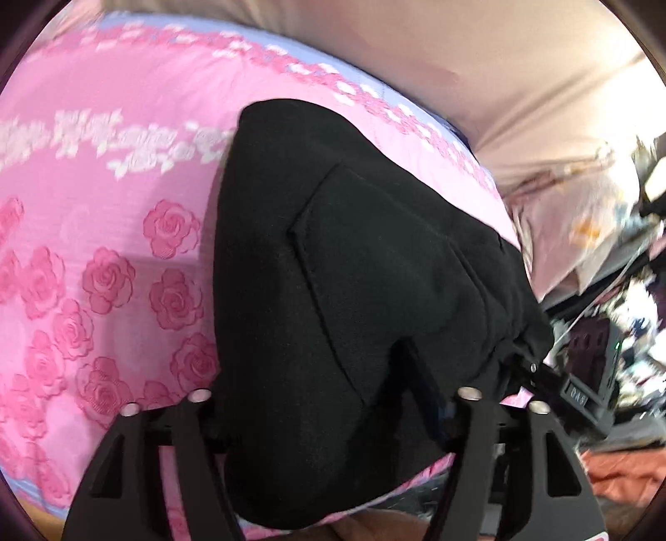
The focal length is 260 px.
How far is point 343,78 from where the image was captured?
37.5cm

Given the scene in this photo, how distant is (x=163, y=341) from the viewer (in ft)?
0.342

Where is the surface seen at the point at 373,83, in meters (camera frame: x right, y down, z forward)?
(0.087, -0.427, 0.438)

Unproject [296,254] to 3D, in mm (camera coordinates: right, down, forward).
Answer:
(-17, -12, 114)

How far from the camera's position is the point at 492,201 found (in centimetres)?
57.7

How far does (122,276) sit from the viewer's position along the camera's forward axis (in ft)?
0.337

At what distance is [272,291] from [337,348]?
3.6cm

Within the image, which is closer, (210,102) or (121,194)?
(121,194)

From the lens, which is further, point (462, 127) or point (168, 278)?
point (462, 127)

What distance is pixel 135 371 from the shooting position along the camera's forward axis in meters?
0.090

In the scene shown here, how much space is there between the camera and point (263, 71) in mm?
257

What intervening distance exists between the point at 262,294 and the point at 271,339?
19 millimetres

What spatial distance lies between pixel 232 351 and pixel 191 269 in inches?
2.59

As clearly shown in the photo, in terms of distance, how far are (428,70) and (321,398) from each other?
0.635m

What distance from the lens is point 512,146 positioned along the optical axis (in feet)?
1.856

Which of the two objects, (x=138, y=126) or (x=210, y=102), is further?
(x=210, y=102)

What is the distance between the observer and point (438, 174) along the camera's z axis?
0.411m
